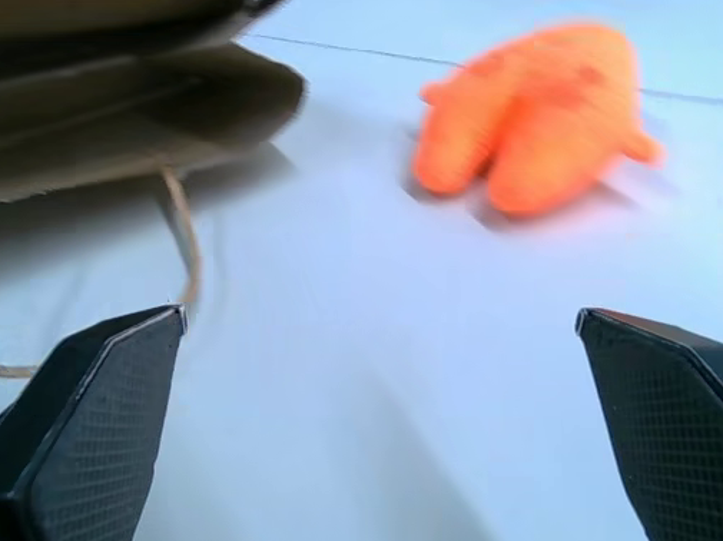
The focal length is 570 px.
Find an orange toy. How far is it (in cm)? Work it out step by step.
Location: (540, 112)
Edge pixels: (416, 173), (635, 82)
Span in pixels = √((635 - 416)² + (173 - 82)²) = 237 px
True span ≈ 9.3 cm
Distance from the camera = focal length × true span / span in pixels = 570 × 9.3 / 237 = 22.4 cm
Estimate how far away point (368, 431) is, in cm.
15.8
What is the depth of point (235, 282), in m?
0.21
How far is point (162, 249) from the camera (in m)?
0.22
